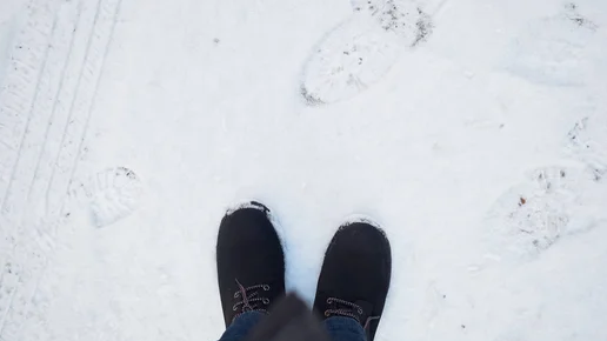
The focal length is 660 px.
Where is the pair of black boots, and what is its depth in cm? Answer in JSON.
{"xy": [267, 268], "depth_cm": 103.7}
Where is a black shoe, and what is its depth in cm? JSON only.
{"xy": [355, 276], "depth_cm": 103.3}
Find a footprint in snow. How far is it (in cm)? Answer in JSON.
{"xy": [375, 28], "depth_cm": 100.6}
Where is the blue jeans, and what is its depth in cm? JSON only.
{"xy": [339, 338], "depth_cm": 97.4}
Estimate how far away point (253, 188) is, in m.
1.027
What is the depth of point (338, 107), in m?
1.013
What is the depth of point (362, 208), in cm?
102.6
